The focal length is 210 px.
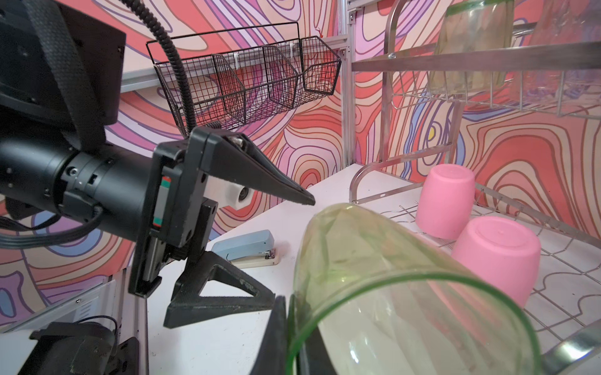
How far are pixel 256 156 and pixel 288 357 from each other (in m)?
0.123

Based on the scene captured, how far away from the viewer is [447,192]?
33.3 centimetres

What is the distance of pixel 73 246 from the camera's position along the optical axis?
45.5 centimetres

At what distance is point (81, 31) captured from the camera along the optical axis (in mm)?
115

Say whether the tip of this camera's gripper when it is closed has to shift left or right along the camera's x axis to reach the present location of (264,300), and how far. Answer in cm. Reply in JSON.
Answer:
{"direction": "left", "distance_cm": 1.9}

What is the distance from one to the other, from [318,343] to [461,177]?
376mm

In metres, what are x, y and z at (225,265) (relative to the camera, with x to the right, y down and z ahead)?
(-0.058, 0.068, 0.193)

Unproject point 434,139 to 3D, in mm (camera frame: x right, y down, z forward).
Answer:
(395, -119, 565)

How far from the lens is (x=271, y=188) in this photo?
0.443 feet

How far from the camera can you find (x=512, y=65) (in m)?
0.129

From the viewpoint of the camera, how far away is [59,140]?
0.135m

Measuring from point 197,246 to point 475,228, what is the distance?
30.1 cm

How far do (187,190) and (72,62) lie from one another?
0.284 feet

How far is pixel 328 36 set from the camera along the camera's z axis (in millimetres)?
625

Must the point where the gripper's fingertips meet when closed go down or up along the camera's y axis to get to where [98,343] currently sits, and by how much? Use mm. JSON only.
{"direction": "down", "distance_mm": 121}

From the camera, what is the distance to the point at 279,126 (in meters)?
0.631

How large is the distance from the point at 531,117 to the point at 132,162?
64.5 centimetres

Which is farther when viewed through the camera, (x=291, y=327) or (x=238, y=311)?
(x=238, y=311)

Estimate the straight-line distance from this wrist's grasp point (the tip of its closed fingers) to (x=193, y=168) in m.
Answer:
0.083

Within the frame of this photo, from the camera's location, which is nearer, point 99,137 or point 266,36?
point 99,137

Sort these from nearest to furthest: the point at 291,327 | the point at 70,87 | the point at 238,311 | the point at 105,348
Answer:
the point at 291,327 < the point at 70,87 < the point at 238,311 < the point at 105,348

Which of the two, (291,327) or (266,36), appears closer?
(291,327)

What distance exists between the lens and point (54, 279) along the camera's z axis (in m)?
0.455

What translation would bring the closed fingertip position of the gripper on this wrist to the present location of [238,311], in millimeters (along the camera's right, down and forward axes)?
(-36, 39, 66)

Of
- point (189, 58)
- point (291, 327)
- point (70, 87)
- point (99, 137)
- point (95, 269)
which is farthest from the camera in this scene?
point (95, 269)

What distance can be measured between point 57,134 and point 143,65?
37.2 cm

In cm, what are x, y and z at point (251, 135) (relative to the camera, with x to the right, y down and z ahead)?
(-10.5, -13.6, 59.4)
